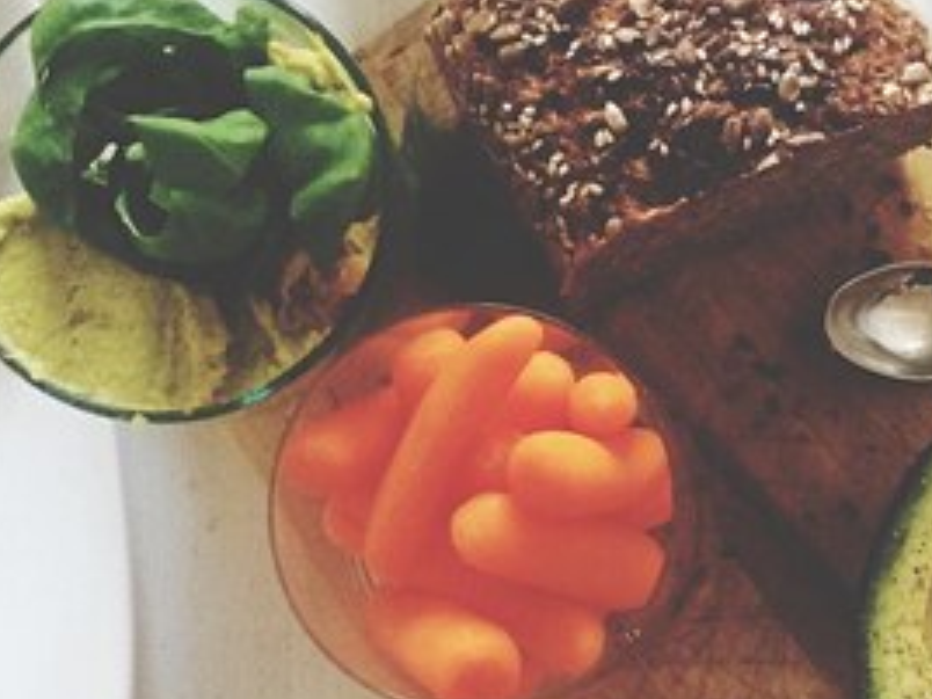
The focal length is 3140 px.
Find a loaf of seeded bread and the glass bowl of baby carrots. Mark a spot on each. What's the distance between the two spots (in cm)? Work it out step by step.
Loaf of seeded bread: pixel (679, 64), depth ≈ 74.2 cm
Glass bowl of baby carrots: pixel (478, 509), depth ≈ 72.2 cm
Difference across the image ≈ 11.4 cm
Depth difference = 74.2 - 72.2 = 2.0 cm
Distance = √(difference across the image² + depth difference²) = √(11.4² + 2.0²) = 11.6 cm
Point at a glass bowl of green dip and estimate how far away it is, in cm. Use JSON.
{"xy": [165, 196], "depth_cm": 68.5}
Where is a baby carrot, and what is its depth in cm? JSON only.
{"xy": [443, 443], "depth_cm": 72.6}
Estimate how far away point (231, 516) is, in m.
0.805
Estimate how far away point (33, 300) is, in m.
0.725
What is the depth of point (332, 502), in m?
0.744
